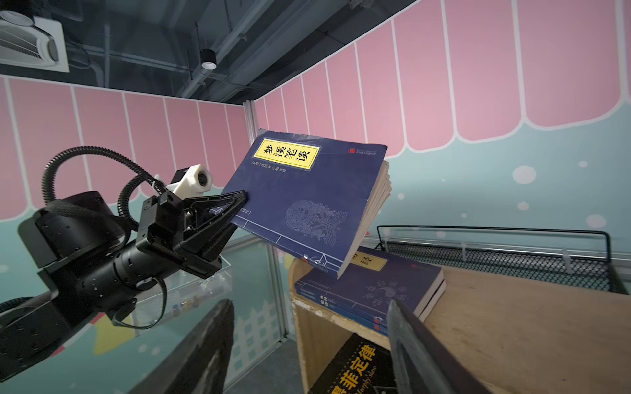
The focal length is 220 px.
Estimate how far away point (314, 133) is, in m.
0.743
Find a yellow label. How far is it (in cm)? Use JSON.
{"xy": [296, 155], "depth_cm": 27.2}
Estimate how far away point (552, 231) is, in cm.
38.2
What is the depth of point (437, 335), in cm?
23.6
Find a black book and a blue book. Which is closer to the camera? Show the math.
Black book: pixel (358, 372), depth ≈ 38.2 cm
Blue book: pixel (314, 182), depth ≈ 24.2 cm
Depths: 24.2 < 38.2
Closer to the camera: blue book
